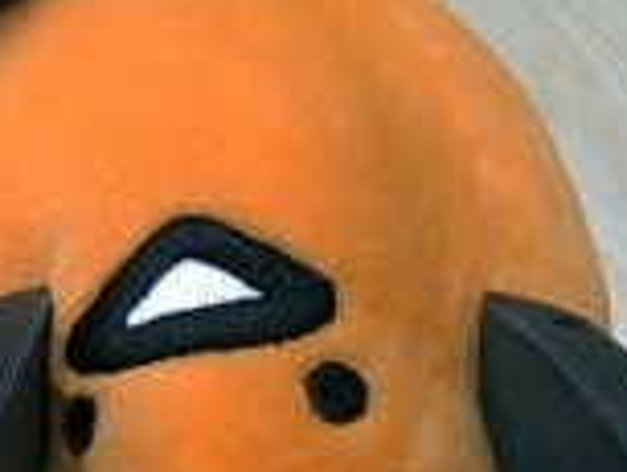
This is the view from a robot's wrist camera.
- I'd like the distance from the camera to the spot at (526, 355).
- 8.9 cm
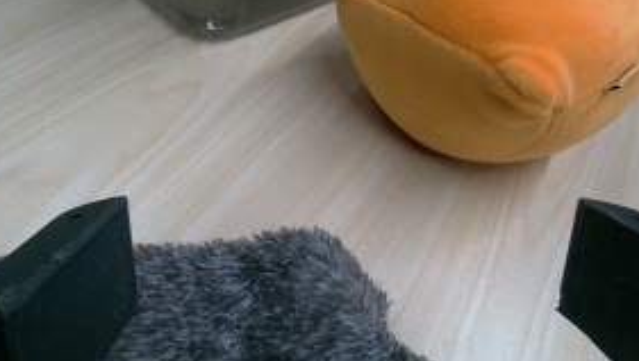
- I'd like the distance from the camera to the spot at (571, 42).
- 16.9 cm
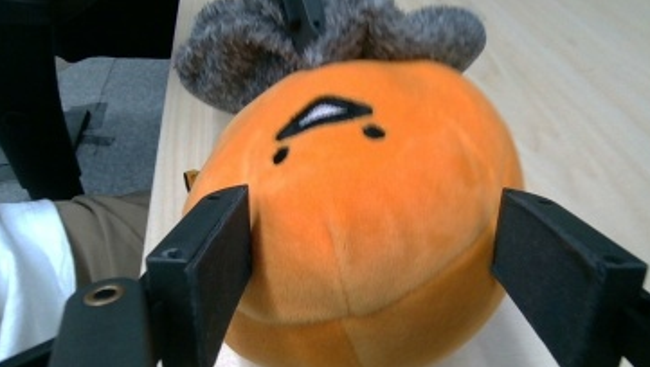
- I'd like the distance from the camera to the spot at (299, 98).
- 12.6 cm
